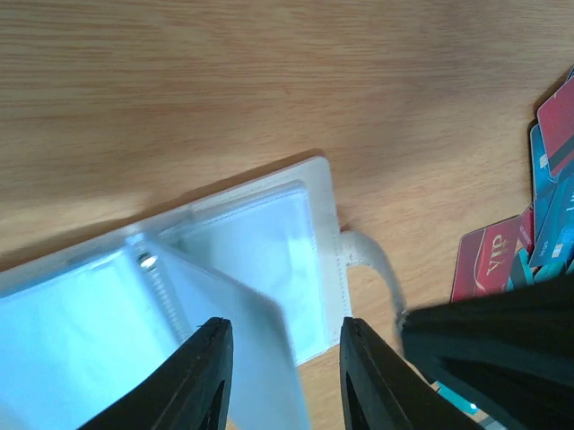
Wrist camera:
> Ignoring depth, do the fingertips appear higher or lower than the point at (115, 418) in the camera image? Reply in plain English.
The fingertips are higher in the camera image.
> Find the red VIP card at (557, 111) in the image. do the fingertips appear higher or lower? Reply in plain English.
The fingertips are lower in the image.
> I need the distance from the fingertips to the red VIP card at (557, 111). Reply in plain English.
Around 8.2 in, I'd say.
